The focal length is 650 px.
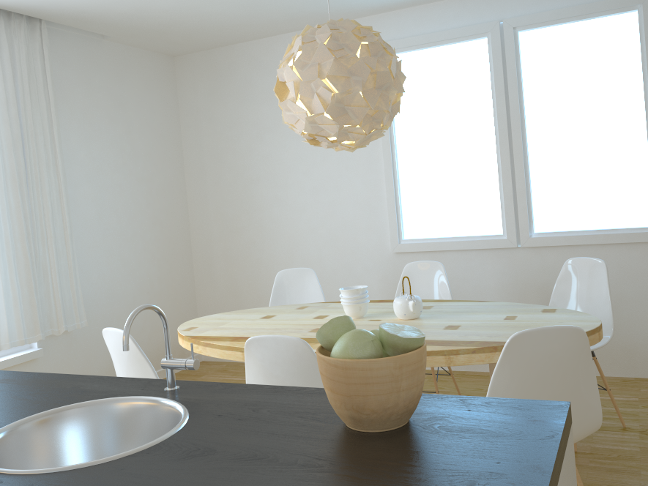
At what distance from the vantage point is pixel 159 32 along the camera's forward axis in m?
4.81

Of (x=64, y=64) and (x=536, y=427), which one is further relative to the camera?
(x=64, y=64)

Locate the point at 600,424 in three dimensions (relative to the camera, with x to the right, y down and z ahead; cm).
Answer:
(94, 62, 223)

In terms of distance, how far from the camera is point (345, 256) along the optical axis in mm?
5129

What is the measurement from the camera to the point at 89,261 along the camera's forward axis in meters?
4.69

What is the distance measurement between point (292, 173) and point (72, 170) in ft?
5.48

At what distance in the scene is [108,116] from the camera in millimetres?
4892

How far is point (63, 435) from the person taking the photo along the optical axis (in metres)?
1.46

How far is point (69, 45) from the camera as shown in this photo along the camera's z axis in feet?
15.0

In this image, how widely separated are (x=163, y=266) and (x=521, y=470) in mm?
4734

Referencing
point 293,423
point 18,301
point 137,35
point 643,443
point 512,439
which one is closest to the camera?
point 512,439

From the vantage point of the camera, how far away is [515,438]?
3.57 feet

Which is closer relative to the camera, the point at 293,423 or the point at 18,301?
the point at 293,423

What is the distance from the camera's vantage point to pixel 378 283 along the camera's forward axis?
5.03m

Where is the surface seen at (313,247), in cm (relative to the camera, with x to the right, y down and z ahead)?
(-9, 4, 524)

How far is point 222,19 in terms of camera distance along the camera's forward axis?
4597 millimetres

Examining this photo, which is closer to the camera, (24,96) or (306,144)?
(24,96)

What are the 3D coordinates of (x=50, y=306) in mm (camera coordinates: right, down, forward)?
(-1781, 410, 4253)

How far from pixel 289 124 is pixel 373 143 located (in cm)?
191

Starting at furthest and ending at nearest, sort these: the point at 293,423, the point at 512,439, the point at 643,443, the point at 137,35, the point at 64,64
the point at 137,35 > the point at 64,64 > the point at 643,443 > the point at 293,423 > the point at 512,439

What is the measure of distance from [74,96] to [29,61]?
0.45m

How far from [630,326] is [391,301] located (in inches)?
67.6

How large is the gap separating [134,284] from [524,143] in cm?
311
